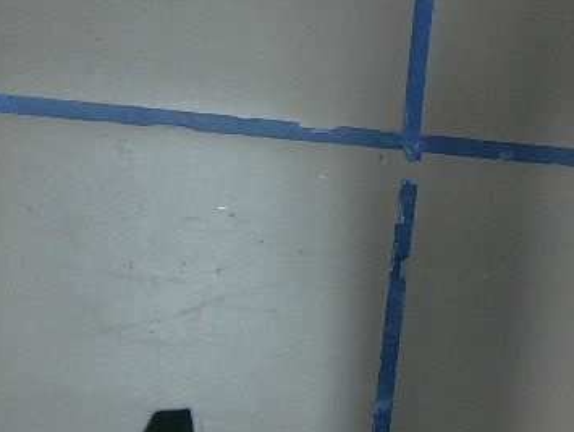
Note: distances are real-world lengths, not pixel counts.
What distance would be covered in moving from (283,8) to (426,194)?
0.127 metres

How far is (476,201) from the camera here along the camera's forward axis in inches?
16.08

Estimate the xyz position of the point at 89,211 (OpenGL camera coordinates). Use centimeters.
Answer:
(-10.8, 0.3, -42.8)

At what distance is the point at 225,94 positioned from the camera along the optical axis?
406 millimetres

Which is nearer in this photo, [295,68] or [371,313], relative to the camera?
[295,68]

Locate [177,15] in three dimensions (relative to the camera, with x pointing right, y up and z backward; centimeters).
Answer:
(-5.8, 10.7, -39.8)

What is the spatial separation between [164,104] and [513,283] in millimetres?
218

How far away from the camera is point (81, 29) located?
0.405 metres

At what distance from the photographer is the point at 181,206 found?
0.423 meters

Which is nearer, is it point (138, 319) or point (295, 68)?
point (295, 68)

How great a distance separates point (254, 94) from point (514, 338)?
0.663ft

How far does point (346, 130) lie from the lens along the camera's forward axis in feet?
1.329

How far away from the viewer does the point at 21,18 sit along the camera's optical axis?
15.97 inches

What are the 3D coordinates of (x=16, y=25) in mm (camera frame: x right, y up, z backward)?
(-143, 102, -407)

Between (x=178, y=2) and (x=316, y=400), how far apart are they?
9.31 inches

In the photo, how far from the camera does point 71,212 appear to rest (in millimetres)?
429

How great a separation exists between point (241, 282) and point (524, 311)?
0.529ft

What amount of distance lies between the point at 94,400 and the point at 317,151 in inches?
7.67

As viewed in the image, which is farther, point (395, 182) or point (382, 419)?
point (382, 419)

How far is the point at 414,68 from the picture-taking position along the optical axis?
1.292 ft

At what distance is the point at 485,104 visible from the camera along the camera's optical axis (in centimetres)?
39.5
